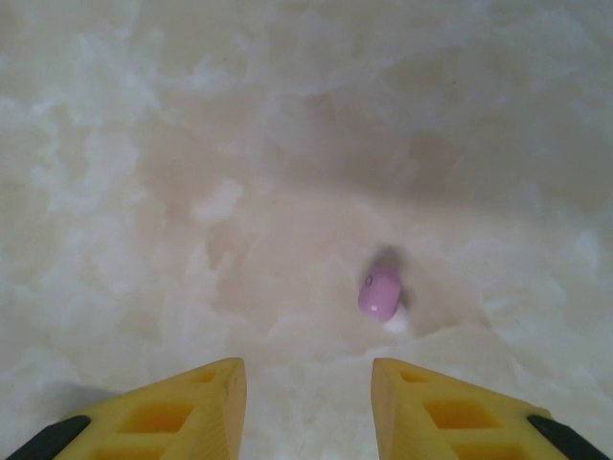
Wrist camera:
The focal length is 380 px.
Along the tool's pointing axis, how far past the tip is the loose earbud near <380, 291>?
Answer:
About 57 mm
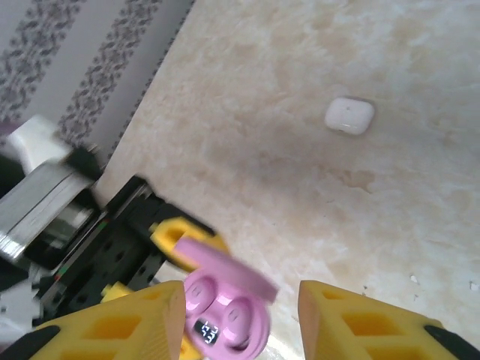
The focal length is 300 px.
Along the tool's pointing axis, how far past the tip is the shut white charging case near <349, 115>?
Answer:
About 315 mm
